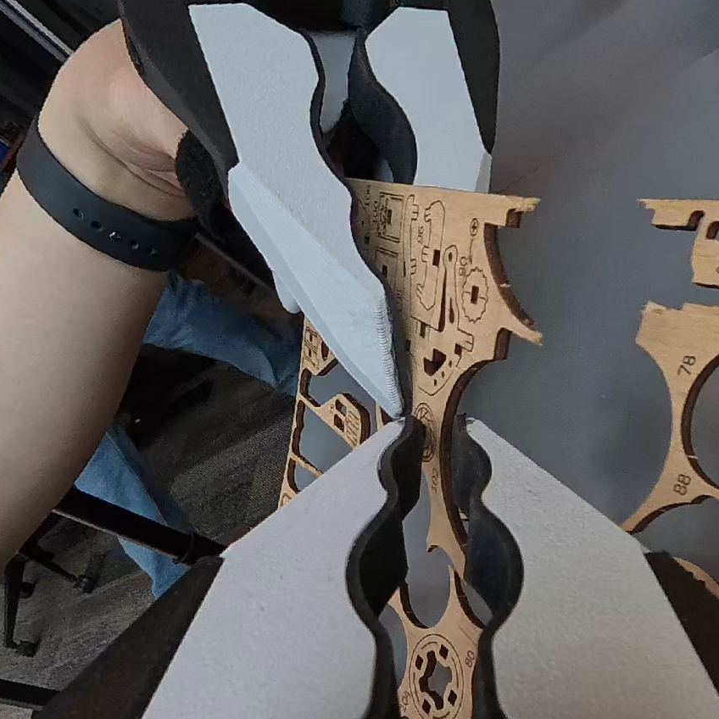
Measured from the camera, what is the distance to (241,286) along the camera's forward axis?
2.750m

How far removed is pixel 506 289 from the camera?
0.131m

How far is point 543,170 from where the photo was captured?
0.279 metres

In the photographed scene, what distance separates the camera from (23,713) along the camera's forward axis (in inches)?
90.03

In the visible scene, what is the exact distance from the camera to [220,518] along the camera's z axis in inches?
76.90

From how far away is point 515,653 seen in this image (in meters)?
0.073

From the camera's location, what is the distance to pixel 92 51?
0.258 metres
